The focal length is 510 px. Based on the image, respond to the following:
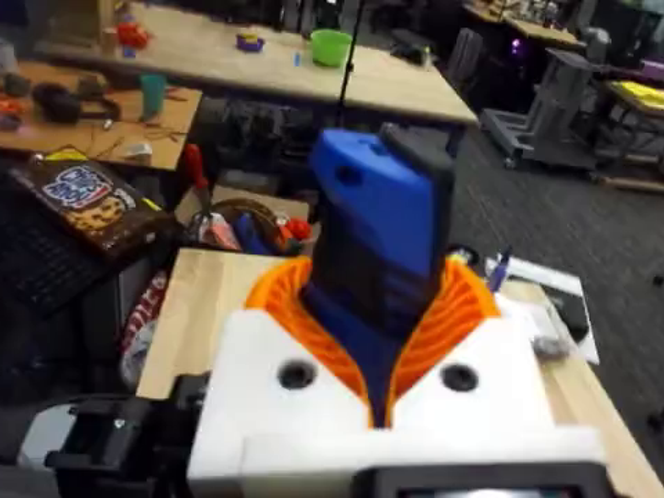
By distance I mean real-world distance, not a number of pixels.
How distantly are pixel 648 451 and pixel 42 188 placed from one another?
7.312 ft

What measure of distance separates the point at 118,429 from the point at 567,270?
295.4 centimetres

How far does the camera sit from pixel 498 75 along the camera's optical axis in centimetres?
492.7

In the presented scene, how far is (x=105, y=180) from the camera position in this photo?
102.0 cm

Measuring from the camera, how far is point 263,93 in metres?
2.214

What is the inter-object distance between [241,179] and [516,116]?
2990 millimetres

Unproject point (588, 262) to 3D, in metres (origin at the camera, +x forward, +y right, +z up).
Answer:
(3.066, 1.601, -0.082)

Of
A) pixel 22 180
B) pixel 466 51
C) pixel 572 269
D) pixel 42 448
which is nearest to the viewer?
pixel 42 448

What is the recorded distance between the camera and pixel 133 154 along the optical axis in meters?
1.437

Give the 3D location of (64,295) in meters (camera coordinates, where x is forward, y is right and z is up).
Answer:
(0.865, -0.441, -0.076)

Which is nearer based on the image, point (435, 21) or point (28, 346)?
point (28, 346)

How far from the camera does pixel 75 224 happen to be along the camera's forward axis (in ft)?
3.042

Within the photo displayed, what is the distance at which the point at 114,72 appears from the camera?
1906mm

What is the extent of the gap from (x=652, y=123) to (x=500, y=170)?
1.993 meters

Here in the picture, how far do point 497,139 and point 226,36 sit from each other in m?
2.598

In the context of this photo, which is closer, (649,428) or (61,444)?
(61,444)

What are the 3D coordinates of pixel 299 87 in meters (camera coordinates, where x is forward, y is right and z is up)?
(2.263, -0.143, 0.721)

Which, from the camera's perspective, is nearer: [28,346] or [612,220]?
[28,346]

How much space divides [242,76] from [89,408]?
198.8 cm

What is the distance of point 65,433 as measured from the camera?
452 mm

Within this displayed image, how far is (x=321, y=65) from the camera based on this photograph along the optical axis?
8.488 ft

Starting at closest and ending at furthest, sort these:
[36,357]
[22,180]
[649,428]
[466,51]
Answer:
[22,180], [36,357], [649,428], [466,51]

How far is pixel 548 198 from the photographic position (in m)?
3.716
